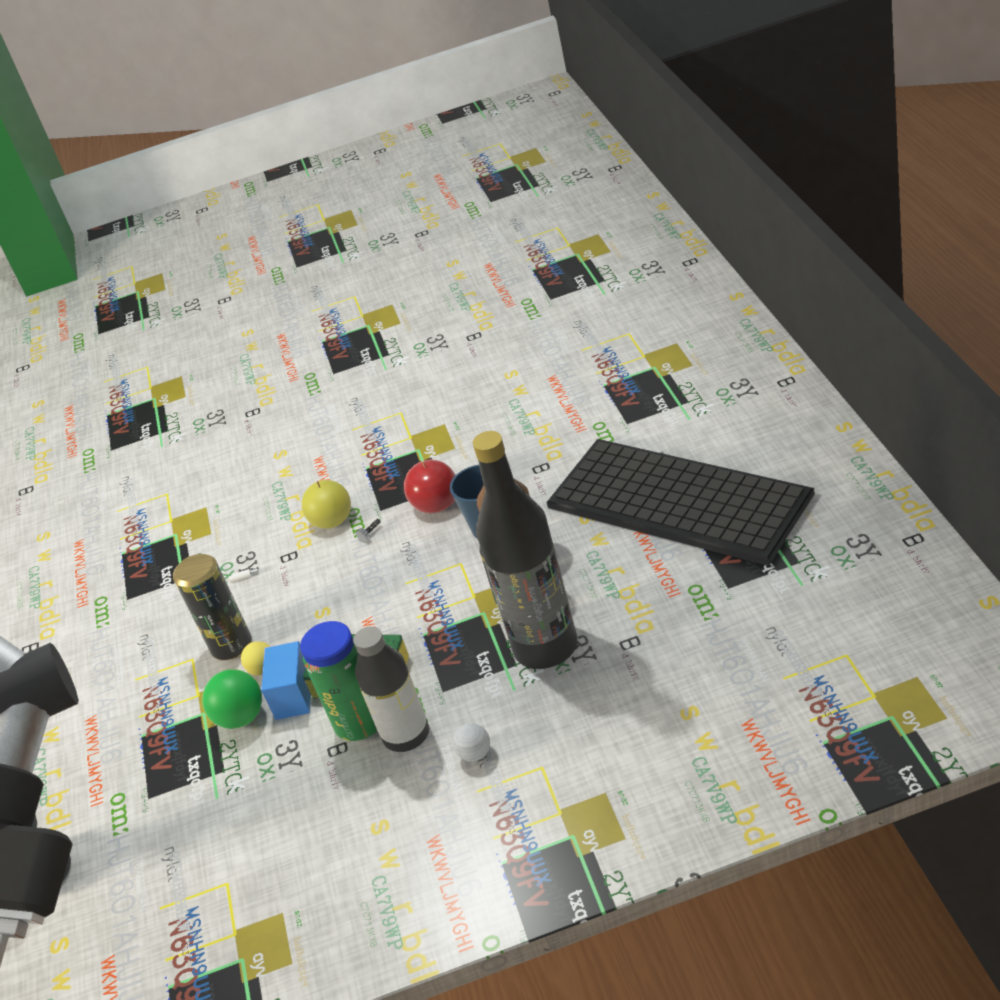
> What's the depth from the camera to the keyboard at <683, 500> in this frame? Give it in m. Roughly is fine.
1.7 m
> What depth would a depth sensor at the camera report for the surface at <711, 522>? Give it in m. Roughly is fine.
1.7 m
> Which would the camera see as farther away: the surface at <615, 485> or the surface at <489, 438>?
the surface at <615, 485>
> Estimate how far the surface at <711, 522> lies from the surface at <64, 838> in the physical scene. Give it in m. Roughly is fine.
0.9 m
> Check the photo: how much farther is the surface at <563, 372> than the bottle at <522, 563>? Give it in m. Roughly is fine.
0.5 m
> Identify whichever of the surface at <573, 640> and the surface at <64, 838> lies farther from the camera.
the surface at <573, 640>
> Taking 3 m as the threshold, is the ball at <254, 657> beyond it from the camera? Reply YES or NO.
NO
